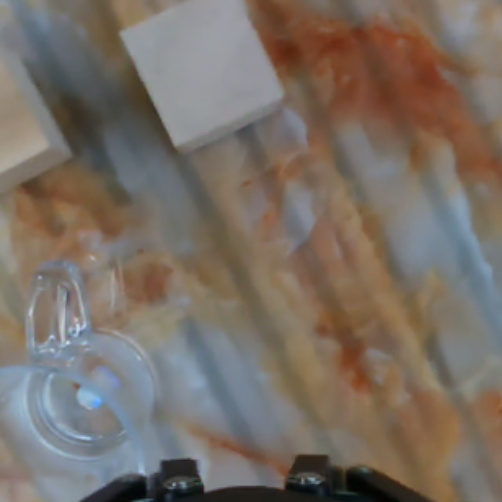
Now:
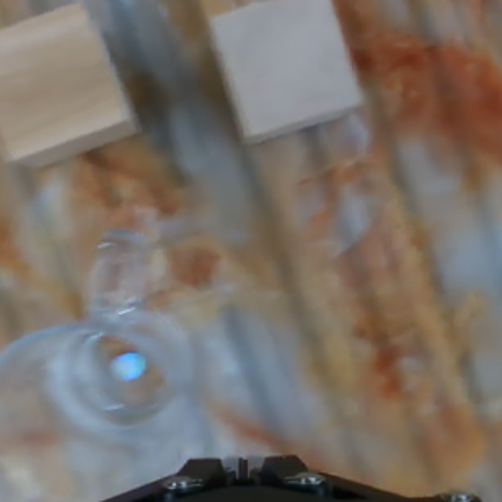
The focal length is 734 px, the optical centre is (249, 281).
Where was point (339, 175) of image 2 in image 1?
[282, 171]
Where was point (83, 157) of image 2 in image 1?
[20, 189]
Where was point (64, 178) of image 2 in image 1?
[4, 212]
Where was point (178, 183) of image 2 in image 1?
[119, 202]
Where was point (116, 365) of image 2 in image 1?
[80, 394]
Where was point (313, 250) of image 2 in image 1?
[264, 251]
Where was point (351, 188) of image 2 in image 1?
[295, 183]
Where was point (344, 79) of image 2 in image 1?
[266, 74]
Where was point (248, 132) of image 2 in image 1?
[175, 142]
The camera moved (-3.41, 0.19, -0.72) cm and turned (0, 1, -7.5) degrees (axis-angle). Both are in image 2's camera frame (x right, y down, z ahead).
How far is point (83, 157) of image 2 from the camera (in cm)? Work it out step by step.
Match in image 1: (20, 189)
Lens distortion: small
With the camera's turn undone = (20, 189) rotated by (0, -1, 7.5) degrees = (20, 158)
Shift in x = 20 - 83 = -63 px
Pixels from centre = 20 - 249 = -229 px
Depth = (focal length · move right - pixels from centre · move ahead) / shift = (734 · (-3.41) - (-229) · (-0.72)) / (-63) = (-2502.94 - 164.88) / (-63) = -2667.82 / (-63) = 42.3 cm
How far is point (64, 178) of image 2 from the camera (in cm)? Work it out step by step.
Match in image 1: (4, 212)
Lens distortion: small
With the camera's turn undone = (4, 212) rotated by (0, -1, 7.5) degrees = (1, 179)
Shift in x = 1 - 64 = -63 px
Pixels from centre = 1 - 249 = -248 px
Depth = (focal length · move right - pixels from centre · move ahead) / shift = (734 · (-3.41) - (-248) · (-0.72)) / (-63) = (-2502.94 - 178.56) / (-63) = -2681.5 / (-63) = 42.6 cm
